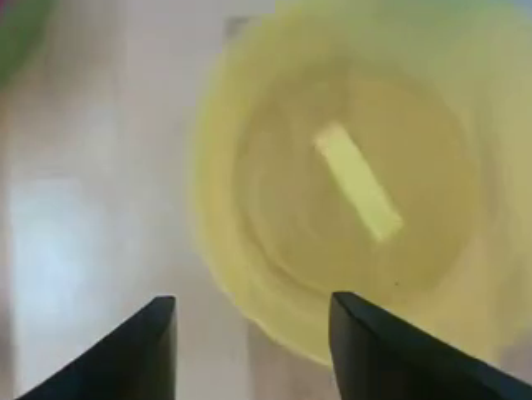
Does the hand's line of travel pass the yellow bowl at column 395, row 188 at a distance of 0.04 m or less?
no

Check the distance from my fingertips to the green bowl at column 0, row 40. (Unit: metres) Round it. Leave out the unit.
0.14

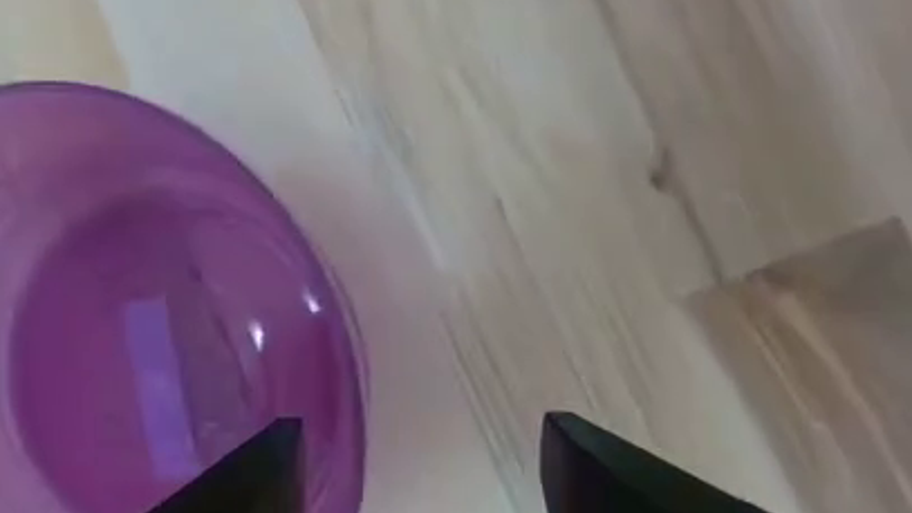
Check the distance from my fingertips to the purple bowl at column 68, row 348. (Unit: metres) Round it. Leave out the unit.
0.10

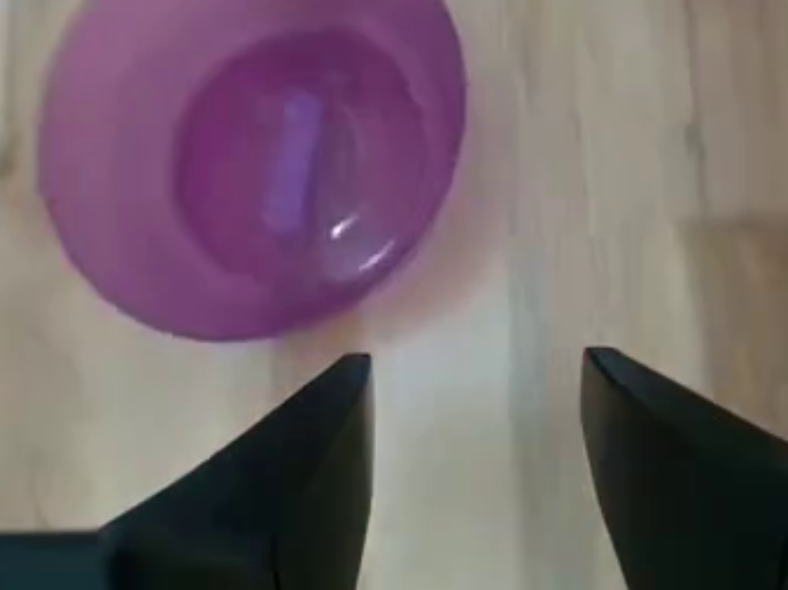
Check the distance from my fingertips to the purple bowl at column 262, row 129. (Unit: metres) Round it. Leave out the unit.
0.15

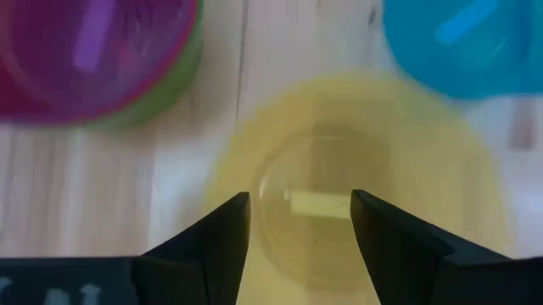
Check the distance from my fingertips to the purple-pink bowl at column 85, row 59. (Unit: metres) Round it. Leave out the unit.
0.12

